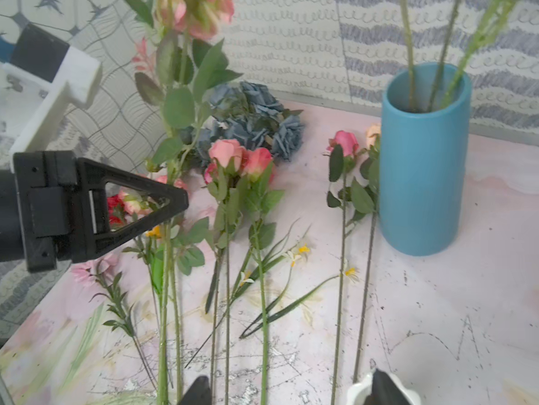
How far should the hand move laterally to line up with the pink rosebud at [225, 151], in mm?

left 105

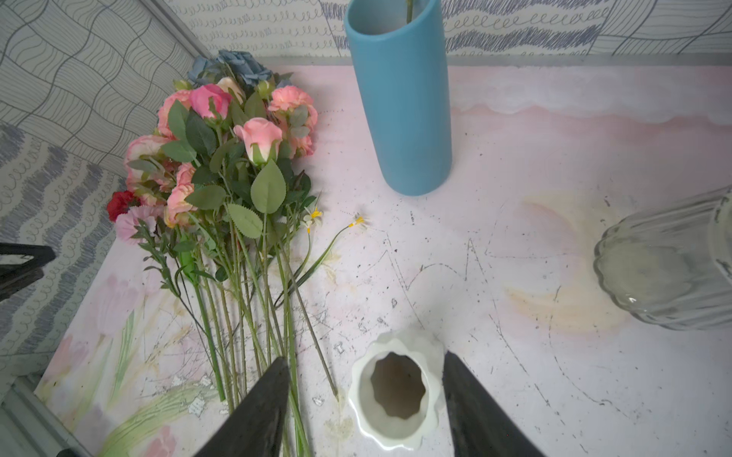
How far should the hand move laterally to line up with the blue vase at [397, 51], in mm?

right 23

